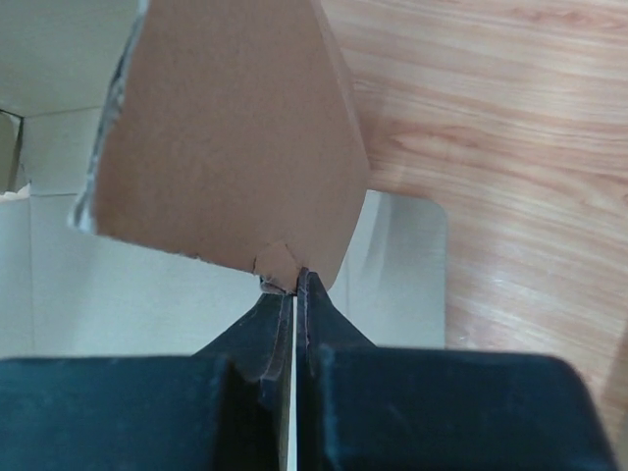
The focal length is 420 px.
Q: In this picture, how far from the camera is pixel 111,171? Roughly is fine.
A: Close to 7 cm.
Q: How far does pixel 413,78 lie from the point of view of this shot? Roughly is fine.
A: Roughly 25 cm.
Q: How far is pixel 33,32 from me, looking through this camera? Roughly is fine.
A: I'd estimate 20 cm.
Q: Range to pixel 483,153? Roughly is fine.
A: Its depth is about 24 cm.
